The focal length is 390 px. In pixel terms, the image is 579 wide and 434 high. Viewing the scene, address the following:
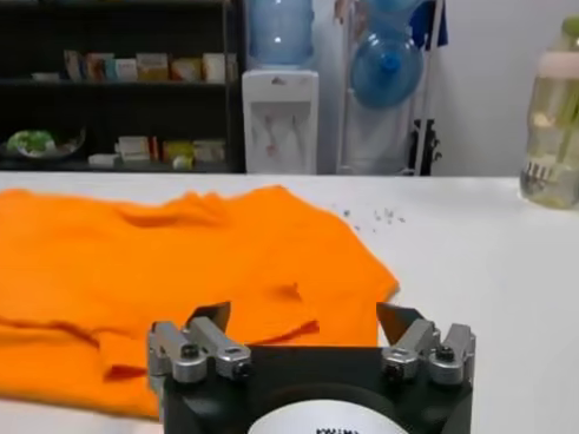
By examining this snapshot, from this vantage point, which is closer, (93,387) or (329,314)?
(93,387)

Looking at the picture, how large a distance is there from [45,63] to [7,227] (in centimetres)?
182.3

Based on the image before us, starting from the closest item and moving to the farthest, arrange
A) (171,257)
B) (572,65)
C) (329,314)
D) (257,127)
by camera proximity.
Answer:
(329,314), (171,257), (572,65), (257,127)

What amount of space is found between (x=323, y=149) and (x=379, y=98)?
48.7 cm

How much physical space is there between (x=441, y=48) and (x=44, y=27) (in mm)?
1862

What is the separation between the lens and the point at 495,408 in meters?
0.24

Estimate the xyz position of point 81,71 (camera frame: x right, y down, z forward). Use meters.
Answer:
(-0.997, -0.699, 1.835)

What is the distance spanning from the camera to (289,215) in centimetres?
48.7

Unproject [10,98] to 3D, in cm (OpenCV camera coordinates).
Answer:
(-142.2, -60.3, 193.6)

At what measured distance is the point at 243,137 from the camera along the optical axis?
6.165ft

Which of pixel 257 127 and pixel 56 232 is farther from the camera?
pixel 257 127

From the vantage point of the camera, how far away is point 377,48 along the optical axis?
4.822 ft

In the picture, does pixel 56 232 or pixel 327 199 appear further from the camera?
pixel 327 199

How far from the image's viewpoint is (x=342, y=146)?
191.7cm

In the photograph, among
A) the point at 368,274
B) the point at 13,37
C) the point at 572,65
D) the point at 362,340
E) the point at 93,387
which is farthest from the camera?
the point at 13,37

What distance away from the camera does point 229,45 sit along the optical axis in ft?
5.75

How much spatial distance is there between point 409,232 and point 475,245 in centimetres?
7.1

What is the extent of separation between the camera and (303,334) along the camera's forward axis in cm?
29.4

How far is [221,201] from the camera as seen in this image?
502mm

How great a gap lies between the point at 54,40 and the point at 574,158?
2.15m

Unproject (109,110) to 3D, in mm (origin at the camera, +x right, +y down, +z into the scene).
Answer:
(-910, -538, 1931)

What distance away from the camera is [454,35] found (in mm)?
1731

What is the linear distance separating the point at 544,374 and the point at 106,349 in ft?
0.99
